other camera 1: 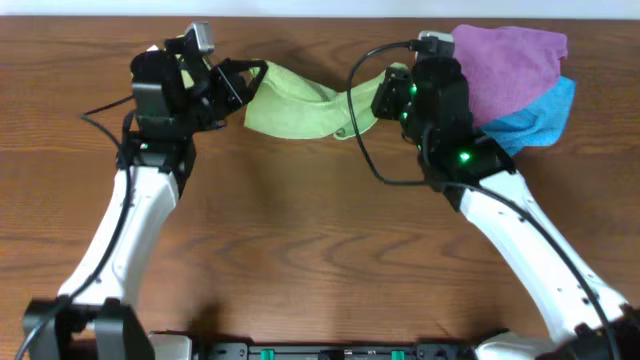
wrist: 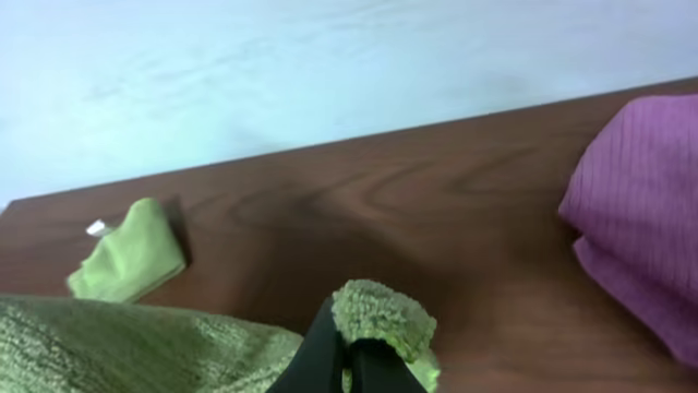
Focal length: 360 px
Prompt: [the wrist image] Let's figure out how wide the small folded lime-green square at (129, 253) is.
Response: 159 mm

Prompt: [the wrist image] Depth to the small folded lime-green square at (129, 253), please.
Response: 482 mm

